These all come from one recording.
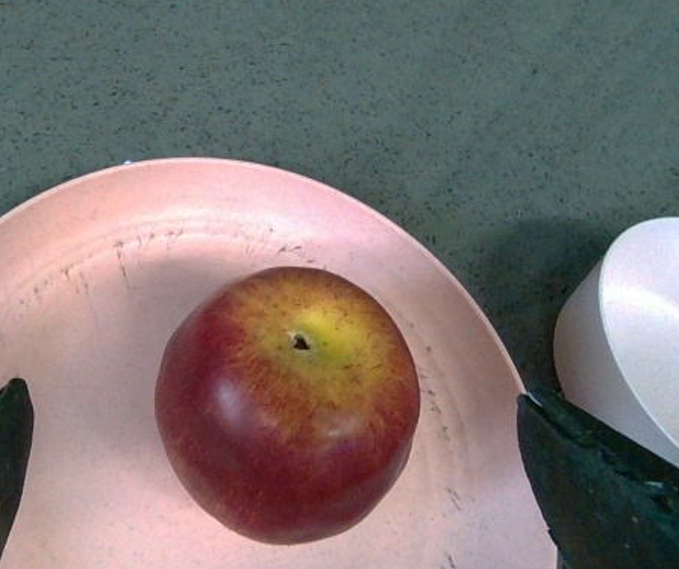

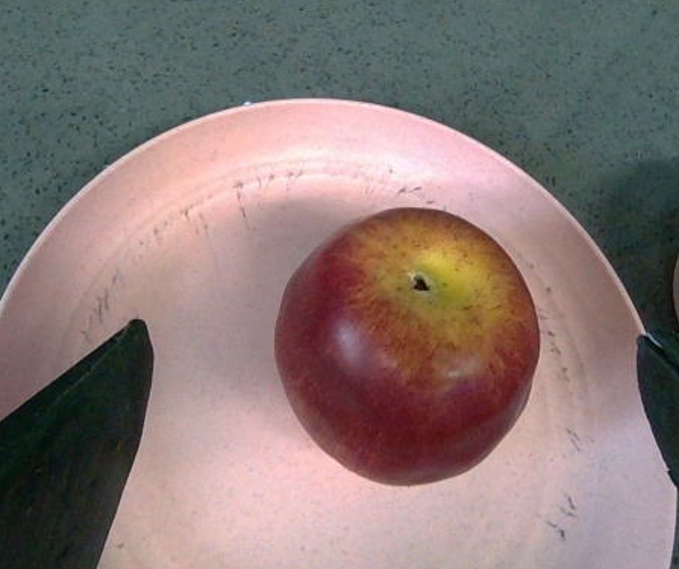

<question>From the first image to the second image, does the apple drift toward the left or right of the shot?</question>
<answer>right</answer>
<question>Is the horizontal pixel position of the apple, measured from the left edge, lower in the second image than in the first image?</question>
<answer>no</answer>
